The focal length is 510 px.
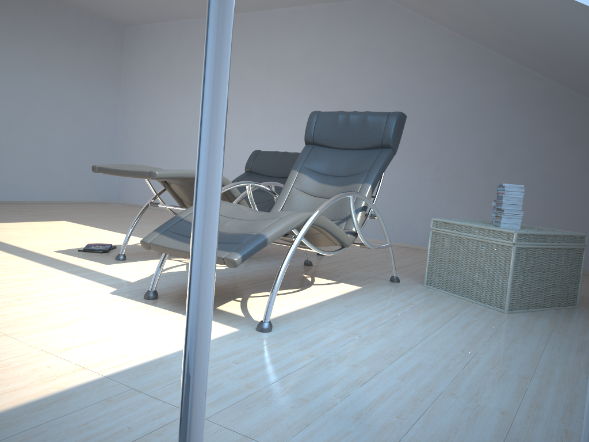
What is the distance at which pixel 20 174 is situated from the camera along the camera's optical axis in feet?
23.7

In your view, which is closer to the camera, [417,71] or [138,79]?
[417,71]

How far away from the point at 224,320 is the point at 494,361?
1256 millimetres

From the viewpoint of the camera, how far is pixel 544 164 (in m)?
5.23

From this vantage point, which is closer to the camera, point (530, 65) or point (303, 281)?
point (303, 281)

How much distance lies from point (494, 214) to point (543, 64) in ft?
6.21

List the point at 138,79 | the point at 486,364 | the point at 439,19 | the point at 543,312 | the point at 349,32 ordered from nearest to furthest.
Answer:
the point at 486,364 < the point at 543,312 < the point at 439,19 < the point at 349,32 < the point at 138,79

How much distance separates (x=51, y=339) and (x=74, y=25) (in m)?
6.98

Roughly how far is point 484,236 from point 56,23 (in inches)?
272

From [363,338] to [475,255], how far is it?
1.35 meters

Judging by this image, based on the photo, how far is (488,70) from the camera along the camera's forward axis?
548cm

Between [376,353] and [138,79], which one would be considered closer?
[376,353]

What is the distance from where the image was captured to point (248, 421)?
1.51 meters

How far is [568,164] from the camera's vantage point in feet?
16.8

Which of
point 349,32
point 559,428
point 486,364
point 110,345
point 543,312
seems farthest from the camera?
point 349,32

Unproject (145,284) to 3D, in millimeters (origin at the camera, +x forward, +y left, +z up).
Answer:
(3102, 904, -387)

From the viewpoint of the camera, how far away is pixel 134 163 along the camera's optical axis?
8.43 m

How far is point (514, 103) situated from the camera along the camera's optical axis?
536 centimetres

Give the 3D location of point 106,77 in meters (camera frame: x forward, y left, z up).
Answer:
(8.25, 3.04, 2.31)

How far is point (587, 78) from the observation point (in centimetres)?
415

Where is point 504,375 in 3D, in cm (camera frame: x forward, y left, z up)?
(208, -85, -63)

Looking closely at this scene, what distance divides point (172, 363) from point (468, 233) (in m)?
2.29

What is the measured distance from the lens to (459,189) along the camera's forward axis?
18.6 feet
